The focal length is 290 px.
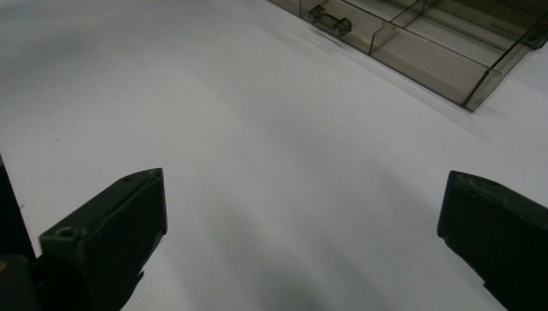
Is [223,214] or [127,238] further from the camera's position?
[223,214]

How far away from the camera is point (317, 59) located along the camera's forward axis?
0.696 feet

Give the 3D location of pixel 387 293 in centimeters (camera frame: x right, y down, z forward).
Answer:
(5.1, 6.2, 12.8)

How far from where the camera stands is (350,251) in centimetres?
13.9

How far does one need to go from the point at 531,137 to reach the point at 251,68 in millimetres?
180

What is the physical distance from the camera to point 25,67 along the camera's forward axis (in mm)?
235

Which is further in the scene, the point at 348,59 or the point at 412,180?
the point at 348,59

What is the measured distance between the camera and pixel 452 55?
0.666 ft

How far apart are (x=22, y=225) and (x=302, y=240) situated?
0.16 metres

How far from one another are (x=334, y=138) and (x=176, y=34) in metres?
0.17

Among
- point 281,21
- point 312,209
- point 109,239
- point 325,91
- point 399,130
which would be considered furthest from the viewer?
point 281,21

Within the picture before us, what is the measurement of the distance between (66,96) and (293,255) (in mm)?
204

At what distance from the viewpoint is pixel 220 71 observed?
213 millimetres

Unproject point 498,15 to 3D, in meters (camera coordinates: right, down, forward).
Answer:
(0.167, -0.105, 0.212)

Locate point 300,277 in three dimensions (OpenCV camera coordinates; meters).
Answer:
(0.013, 0.058, 0.134)

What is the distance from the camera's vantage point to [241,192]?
16.0 cm

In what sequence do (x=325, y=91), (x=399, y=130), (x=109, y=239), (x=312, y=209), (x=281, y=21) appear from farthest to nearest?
(x=281, y=21) → (x=325, y=91) → (x=399, y=130) → (x=312, y=209) → (x=109, y=239)

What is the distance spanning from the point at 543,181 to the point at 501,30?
128 mm

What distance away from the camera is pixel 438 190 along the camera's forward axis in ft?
0.50

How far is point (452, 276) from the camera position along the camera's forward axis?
0.13m

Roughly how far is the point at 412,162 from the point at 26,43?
330mm

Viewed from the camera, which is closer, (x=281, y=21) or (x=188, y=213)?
(x=188, y=213)

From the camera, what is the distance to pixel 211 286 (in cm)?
13.5
